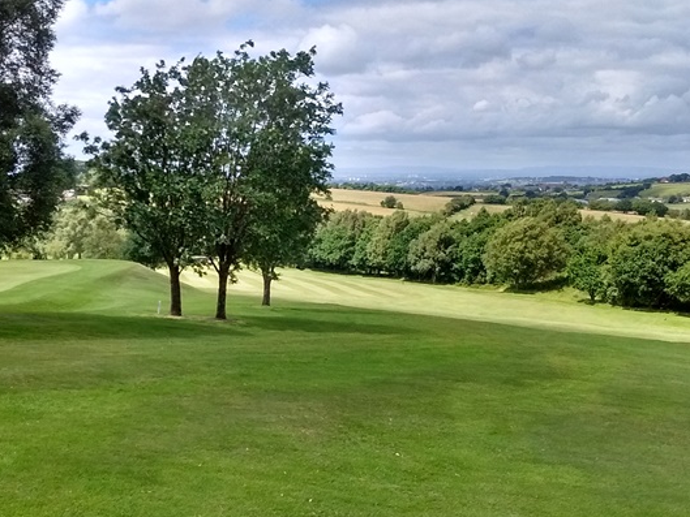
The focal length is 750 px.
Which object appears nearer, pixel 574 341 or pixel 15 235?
pixel 15 235

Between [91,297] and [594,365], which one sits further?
[91,297]

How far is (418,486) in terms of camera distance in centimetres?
1343

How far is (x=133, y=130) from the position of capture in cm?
3434

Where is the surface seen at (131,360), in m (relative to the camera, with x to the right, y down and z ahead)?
(-6.02, 2.86, 20.74)

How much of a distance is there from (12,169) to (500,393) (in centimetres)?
1795

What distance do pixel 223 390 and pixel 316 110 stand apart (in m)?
20.5

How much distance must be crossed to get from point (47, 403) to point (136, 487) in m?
4.83

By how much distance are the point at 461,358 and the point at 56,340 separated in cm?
1455

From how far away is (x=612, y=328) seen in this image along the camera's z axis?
6506cm

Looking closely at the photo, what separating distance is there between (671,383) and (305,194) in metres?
17.6

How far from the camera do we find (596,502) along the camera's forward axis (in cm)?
1392

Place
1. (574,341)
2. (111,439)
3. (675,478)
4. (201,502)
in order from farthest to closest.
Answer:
(574,341)
(675,478)
(111,439)
(201,502)

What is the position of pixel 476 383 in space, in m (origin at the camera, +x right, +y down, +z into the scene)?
(4.05, 3.87, 23.66)

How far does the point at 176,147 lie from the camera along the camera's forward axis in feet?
112

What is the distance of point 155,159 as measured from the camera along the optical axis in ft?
114

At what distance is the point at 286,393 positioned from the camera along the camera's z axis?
19.0 meters

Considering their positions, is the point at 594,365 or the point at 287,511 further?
the point at 594,365

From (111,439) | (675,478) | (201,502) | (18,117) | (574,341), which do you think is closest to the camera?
(201,502)

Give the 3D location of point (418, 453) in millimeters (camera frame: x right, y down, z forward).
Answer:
(1456, 3945, 15334)

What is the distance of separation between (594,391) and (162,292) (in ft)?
124

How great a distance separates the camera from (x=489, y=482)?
46.5 ft

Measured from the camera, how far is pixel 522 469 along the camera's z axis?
602 inches
